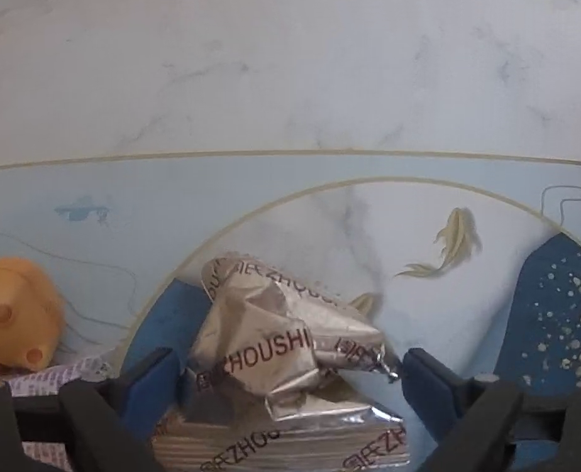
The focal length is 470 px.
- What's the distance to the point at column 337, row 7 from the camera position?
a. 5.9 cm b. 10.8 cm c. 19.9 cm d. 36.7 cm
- d.
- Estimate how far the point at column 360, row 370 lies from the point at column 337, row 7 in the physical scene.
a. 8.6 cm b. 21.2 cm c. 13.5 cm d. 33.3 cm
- d.
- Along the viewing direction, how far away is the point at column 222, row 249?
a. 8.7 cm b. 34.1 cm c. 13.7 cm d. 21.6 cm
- d.
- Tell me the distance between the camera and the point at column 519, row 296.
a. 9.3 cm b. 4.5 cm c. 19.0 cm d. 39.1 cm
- c.
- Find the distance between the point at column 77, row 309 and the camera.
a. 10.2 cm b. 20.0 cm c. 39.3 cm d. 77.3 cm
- b.
